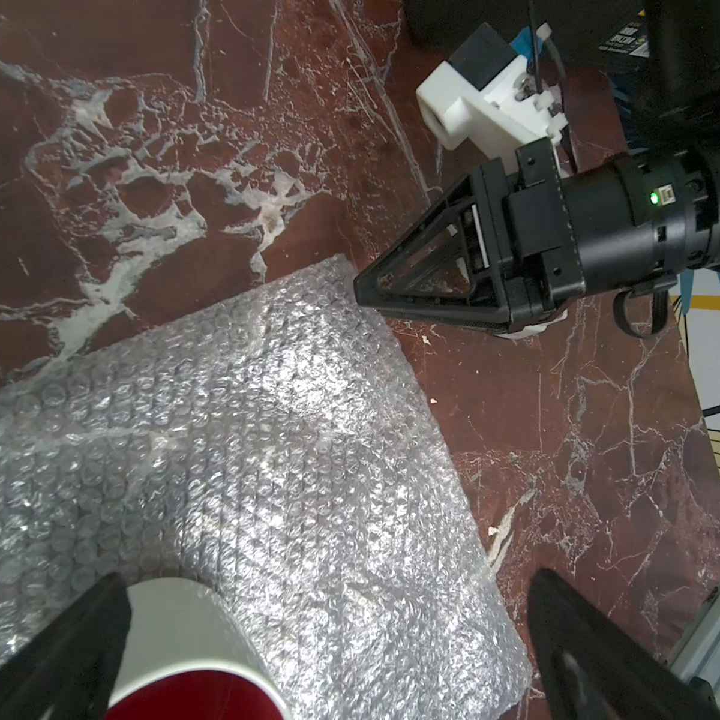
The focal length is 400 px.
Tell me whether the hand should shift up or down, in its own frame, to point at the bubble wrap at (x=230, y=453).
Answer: Down
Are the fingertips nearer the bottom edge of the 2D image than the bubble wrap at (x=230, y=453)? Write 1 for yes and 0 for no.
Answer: 1
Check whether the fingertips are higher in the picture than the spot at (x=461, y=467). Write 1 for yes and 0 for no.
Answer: 0
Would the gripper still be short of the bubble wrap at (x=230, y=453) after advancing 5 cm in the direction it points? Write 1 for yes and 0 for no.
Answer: 1
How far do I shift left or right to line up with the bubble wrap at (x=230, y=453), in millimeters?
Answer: Left 51 mm
